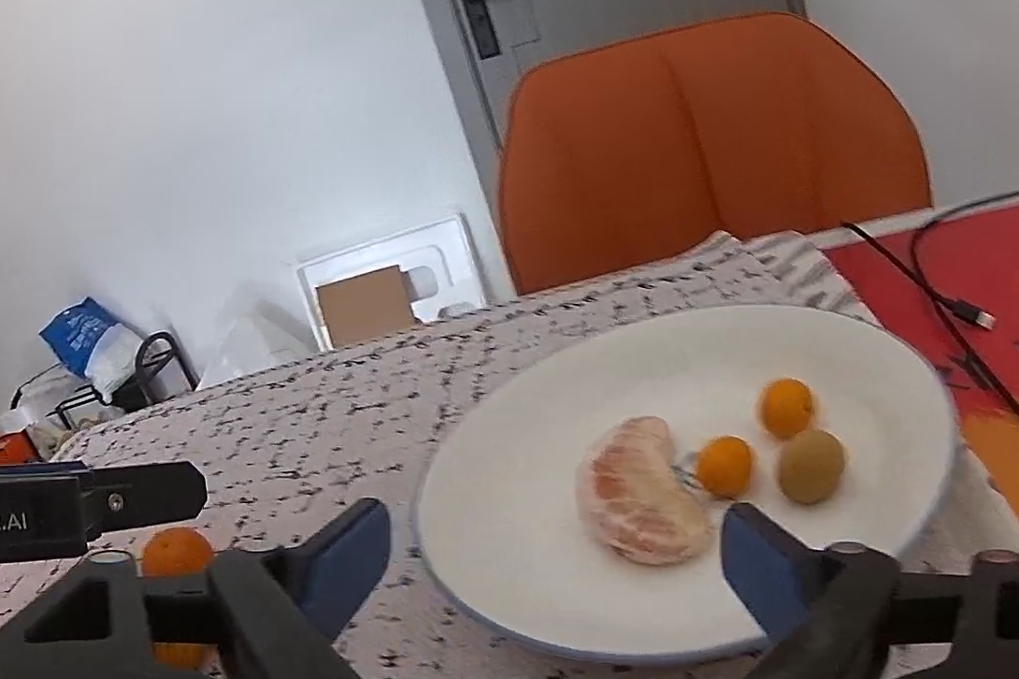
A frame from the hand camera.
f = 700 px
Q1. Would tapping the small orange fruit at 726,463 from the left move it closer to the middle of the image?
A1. no

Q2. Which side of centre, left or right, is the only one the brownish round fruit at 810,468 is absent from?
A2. left

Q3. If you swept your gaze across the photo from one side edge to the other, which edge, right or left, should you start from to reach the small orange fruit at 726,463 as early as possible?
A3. right

